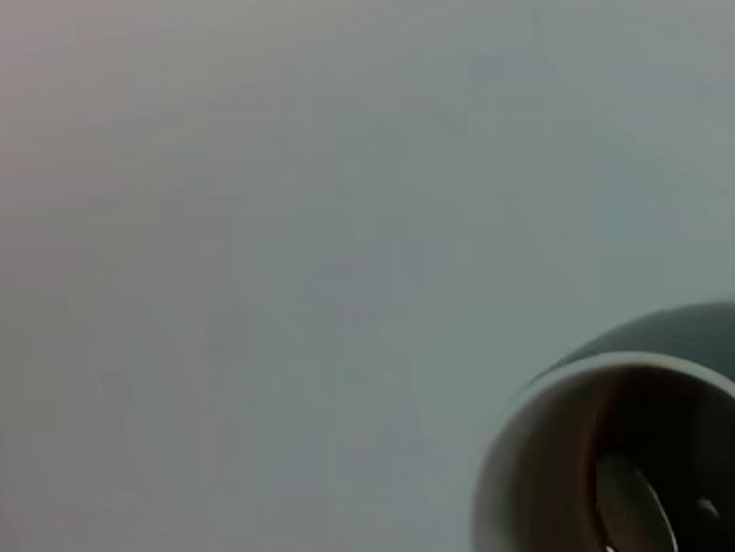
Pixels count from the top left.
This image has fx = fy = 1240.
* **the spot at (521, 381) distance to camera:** 34.7 centimetres
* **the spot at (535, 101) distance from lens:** 34.1 centimetres
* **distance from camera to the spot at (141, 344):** 42.2 centimetres
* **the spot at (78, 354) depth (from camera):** 43.8 centimetres
